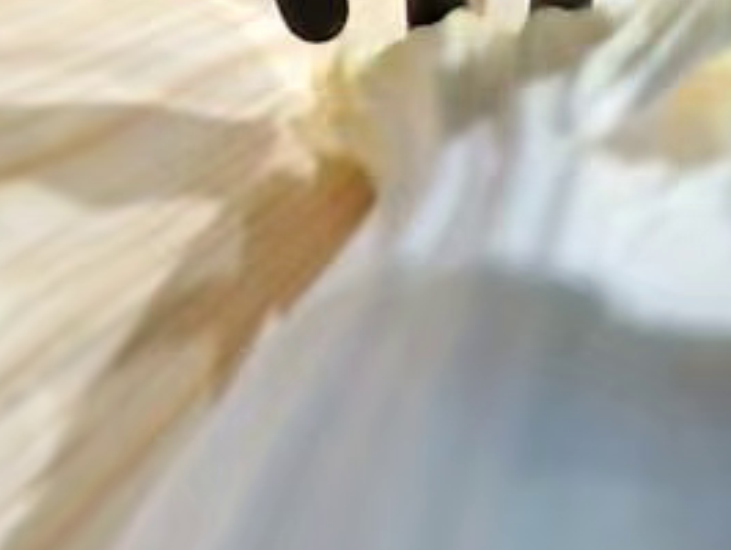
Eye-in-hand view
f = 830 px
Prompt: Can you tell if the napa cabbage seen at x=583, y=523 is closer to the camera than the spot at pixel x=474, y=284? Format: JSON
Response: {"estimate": true}

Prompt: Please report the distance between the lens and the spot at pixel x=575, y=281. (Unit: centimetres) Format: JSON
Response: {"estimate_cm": 14.2}

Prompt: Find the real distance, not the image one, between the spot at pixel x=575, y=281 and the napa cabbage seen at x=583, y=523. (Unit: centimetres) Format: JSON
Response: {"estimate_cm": 4.6}

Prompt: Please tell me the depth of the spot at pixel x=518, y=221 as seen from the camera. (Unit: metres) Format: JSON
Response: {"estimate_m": 0.160}

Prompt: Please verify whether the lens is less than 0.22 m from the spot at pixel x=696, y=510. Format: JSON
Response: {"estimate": true}

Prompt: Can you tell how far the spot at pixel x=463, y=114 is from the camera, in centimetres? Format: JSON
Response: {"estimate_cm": 19.9}

